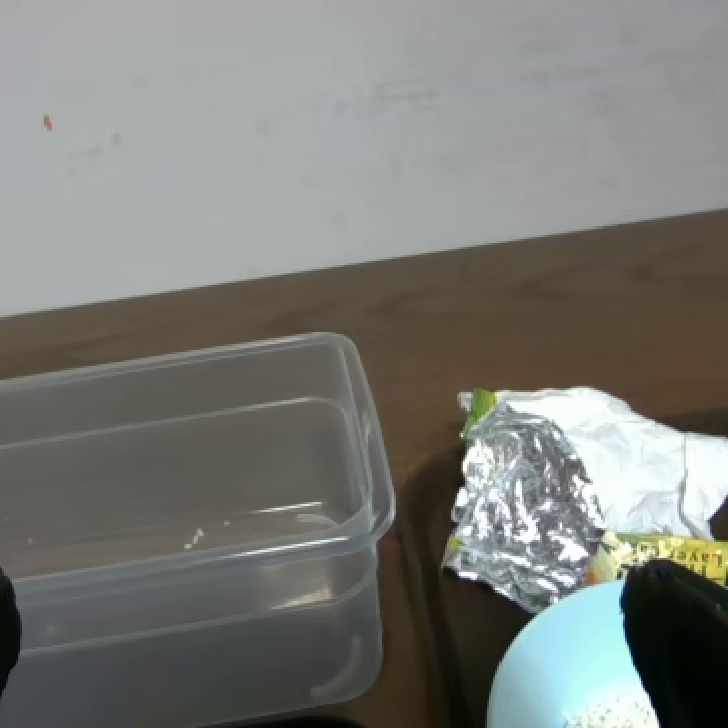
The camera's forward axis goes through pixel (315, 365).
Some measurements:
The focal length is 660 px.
What would the coordinates of the wrapper be in the camera's reference frame (x forward, y left, z up), in mm? Answer: 290, -105, -64
